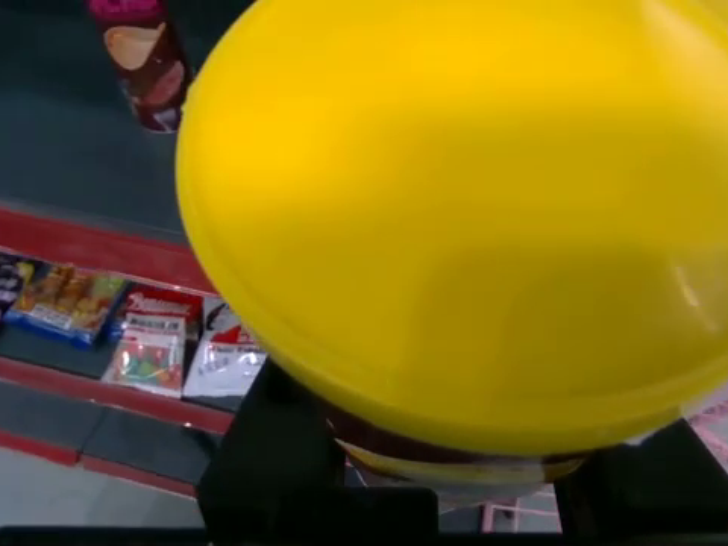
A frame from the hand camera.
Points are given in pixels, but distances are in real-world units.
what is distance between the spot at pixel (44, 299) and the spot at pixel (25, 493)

0.541 metres

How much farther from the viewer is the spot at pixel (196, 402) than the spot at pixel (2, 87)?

0.218 metres

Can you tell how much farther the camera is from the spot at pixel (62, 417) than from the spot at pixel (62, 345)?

0.325 metres

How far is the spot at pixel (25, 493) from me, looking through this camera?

1.109 metres

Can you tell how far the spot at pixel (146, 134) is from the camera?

0.486 metres

